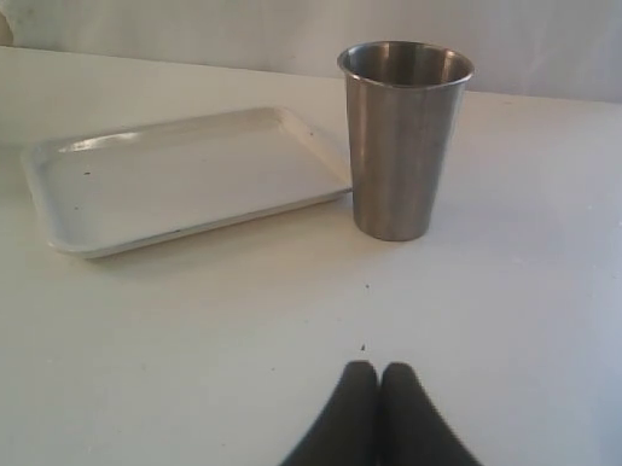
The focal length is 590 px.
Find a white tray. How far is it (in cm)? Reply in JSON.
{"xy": [125, 190], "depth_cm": 49.9}
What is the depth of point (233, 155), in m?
0.561
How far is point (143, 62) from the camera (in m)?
0.766
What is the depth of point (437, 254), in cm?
44.6
